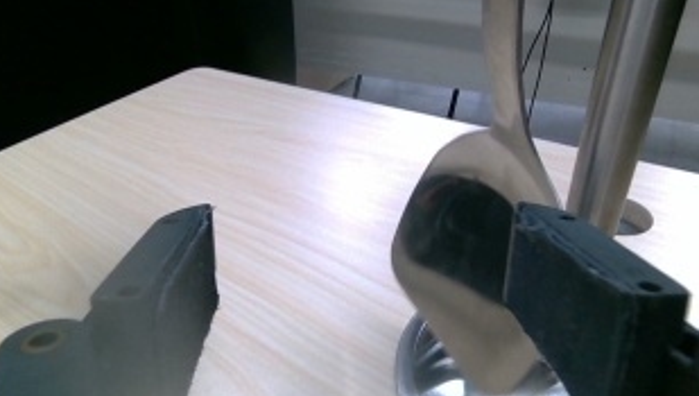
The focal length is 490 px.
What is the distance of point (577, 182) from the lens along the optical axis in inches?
7.16

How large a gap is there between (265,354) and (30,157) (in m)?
0.390

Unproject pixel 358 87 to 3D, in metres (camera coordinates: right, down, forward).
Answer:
(0.034, -0.454, 2.034)

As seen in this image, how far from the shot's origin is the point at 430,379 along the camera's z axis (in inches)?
9.80

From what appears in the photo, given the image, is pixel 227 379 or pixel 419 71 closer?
pixel 227 379

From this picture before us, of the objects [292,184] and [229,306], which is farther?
[292,184]

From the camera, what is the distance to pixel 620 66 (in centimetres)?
15.3

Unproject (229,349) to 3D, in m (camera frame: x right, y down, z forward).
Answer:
(-0.068, 0.086, 0.274)

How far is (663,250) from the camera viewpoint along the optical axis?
0.325 meters

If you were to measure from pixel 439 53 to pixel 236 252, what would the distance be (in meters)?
1.269

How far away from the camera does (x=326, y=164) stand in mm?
442

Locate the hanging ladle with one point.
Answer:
(471, 243)

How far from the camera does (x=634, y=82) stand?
0.153 meters

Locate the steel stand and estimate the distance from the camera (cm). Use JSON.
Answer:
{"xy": [632, 82], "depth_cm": 15.3}

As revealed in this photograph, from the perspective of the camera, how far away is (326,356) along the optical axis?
26.8 cm

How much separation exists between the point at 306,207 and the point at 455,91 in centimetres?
151.9

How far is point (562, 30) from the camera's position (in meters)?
1.261

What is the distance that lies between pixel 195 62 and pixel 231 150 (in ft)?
3.293

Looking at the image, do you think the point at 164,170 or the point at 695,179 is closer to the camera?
the point at 695,179
